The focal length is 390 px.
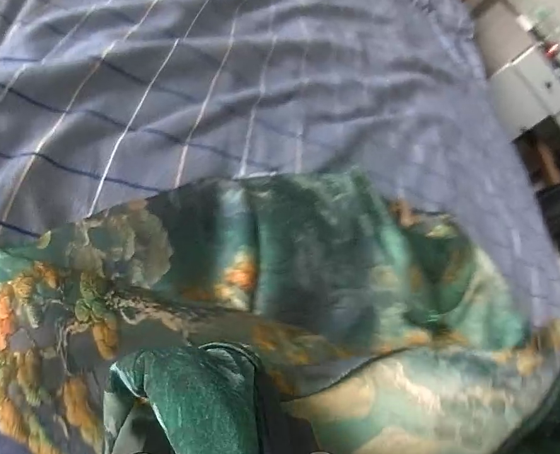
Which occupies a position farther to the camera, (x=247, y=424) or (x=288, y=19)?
(x=288, y=19)

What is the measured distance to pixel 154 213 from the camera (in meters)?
0.197

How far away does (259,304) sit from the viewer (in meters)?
0.217

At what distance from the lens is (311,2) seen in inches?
22.88

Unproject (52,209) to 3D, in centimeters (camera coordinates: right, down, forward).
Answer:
(-13.1, -1.4, 20.0)

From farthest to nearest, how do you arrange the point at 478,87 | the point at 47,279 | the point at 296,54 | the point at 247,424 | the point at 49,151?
1. the point at 478,87
2. the point at 296,54
3. the point at 49,151
4. the point at 47,279
5. the point at 247,424

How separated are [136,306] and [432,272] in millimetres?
279

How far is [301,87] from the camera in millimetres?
398

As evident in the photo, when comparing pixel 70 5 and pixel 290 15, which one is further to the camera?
pixel 290 15

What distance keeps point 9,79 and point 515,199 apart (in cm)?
78.8

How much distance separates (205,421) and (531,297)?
0.621 m

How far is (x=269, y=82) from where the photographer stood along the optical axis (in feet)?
1.213

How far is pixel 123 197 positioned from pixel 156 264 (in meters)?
0.066

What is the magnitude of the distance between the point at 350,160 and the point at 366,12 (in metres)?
0.547

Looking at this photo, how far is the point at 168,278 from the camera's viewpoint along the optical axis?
0.192 metres

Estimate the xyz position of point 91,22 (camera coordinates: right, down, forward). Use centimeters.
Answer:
(-15.9, -19.4, 28.9)

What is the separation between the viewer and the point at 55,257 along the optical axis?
15.9 centimetres

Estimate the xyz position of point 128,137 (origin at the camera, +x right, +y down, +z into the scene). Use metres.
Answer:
(-0.102, -0.065, 0.253)

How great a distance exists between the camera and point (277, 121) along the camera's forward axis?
0.347m

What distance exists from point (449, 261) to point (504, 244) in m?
0.238

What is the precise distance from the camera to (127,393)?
10.1 cm

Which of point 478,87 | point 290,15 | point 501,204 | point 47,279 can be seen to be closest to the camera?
point 47,279

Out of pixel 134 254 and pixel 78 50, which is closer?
pixel 134 254
